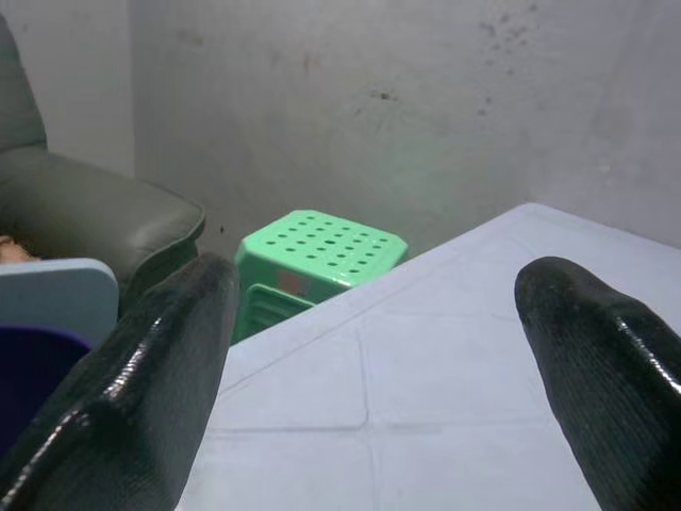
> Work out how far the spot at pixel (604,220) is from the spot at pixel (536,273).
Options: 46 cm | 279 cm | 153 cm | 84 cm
84 cm
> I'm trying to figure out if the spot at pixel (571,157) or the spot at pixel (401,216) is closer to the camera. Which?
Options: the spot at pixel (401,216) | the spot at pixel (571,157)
the spot at pixel (571,157)
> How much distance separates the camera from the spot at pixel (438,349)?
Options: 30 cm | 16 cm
30 cm
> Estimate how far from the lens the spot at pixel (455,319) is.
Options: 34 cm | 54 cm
34 cm
